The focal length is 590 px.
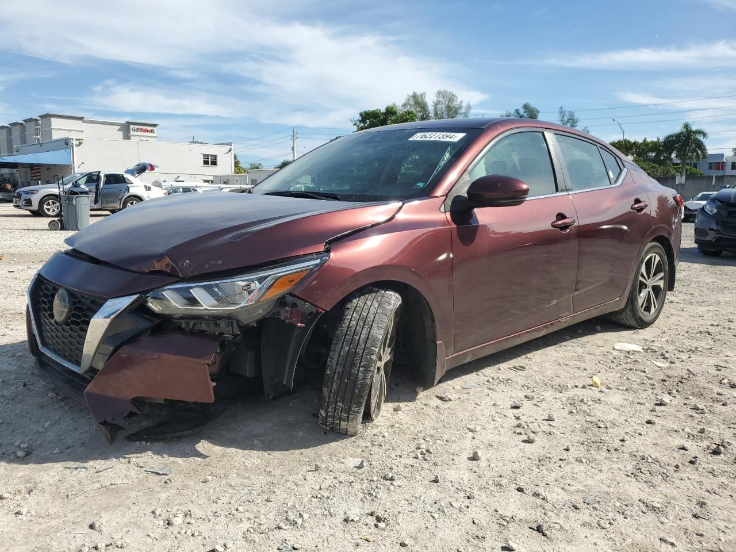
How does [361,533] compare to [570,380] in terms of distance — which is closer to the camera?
[361,533]

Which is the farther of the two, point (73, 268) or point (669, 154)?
point (669, 154)

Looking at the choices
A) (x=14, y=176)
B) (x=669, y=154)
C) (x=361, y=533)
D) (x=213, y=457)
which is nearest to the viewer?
(x=361, y=533)

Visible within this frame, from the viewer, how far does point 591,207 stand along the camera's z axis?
162 inches

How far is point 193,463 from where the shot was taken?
8.51 feet

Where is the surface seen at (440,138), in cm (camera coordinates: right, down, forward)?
(44, -84, 362)

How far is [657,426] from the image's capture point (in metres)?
3.12

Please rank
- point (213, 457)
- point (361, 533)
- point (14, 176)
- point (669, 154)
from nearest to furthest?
point (361, 533)
point (213, 457)
point (14, 176)
point (669, 154)

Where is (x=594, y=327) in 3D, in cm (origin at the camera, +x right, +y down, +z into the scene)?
(195, 44, 508)

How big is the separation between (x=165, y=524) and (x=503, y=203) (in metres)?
2.22

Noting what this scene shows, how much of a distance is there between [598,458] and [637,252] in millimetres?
2384

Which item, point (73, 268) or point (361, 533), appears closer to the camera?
point (361, 533)

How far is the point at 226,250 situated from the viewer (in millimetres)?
2520

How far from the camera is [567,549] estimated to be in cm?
206

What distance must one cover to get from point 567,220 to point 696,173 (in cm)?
8145

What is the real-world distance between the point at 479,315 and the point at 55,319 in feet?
7.13

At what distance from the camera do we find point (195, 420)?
9.29ft

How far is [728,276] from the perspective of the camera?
324 inches

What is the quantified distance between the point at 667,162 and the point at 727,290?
7017 cm

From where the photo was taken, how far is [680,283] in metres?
7.49

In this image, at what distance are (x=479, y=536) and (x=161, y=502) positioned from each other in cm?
121

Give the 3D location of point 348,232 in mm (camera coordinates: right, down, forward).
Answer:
(-93, -206, 2766)

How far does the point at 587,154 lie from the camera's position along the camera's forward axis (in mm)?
4441
